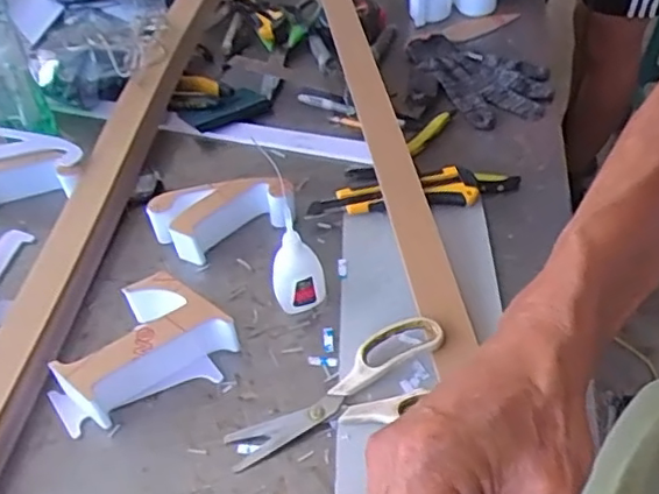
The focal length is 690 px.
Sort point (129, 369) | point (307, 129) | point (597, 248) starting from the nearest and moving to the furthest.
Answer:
point (597, 248) < point (129, 369) < point (307, 129)

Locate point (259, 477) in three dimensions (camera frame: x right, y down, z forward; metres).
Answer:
(-0.052, 0.168, 0.504)

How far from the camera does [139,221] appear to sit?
2.339 ft

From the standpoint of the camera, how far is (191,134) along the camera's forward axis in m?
0.80

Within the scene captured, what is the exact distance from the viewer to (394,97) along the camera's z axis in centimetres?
82.4

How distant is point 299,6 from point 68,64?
31.5cm

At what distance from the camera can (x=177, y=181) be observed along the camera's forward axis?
74.3 cm

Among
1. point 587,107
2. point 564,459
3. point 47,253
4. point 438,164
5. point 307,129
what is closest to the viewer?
point 564,459

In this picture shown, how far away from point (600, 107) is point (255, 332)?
3.645 feet

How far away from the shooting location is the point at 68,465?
522 millimetres

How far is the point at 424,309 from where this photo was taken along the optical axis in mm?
583

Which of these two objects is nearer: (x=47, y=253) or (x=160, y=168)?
(x=47, y=253)

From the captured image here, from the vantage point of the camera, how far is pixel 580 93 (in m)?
1.34

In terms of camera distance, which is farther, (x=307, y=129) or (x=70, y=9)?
(x=70, y=9)

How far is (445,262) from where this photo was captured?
2.043ft

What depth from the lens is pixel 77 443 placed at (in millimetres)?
534

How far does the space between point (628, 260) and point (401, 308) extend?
1.040 ft

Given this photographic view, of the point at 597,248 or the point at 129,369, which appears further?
the point at 129,369

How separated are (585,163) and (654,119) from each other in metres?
1.24

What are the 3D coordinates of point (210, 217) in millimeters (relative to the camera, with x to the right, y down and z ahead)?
(-113, -28, 649)

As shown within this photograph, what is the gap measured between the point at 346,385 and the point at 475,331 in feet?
0.38

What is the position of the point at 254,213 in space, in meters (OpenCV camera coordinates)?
(-0.074, -0.033, 0.676)

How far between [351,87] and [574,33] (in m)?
0.64
